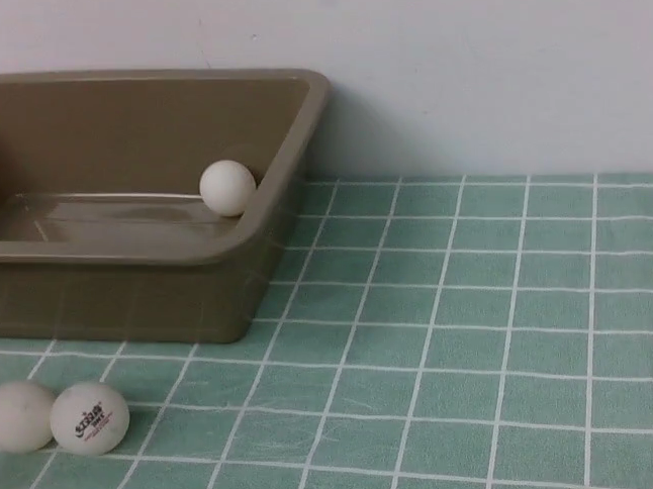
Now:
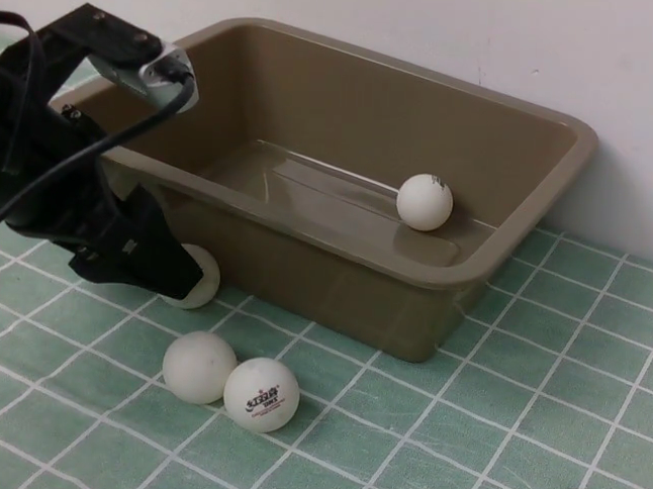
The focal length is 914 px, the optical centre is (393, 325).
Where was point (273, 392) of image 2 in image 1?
[97, 410]
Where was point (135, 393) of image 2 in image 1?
out of view
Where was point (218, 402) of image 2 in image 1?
[51, 442]
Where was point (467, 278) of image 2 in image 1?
[240, 241]
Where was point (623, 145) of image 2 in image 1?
[357, 80]
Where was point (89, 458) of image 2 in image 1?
out of view
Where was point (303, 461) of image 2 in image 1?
[153, 464]
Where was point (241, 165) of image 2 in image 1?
[7, 223]
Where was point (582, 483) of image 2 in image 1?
[415, 385]
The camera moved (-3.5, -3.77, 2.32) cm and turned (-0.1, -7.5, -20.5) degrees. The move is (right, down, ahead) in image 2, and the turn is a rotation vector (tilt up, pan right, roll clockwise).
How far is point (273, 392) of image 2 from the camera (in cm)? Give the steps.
In image 1: (97, 410)
Lens distortion: small
Corrected for the turn = (97, 410) rotated by (0.1, 7.5, 20.5) degrees = (212, 321)
Parallax in y = 321 - 392 = -71 px
Pixels from centre = 321 - 325 = -4 px
Depth = (focal length * move down - pixels from centre * move ahead) / parallax = (914 * (-3.77) - (-4) * 2.32) / (-71) = (-3445.78 - (-9.28)) / (-71) = -3436.5 / (-71) = 48.4 cm
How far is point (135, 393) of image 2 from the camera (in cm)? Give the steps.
In image 1: out of view, so can't triangulate
Depth by eye: about 51.7 cm
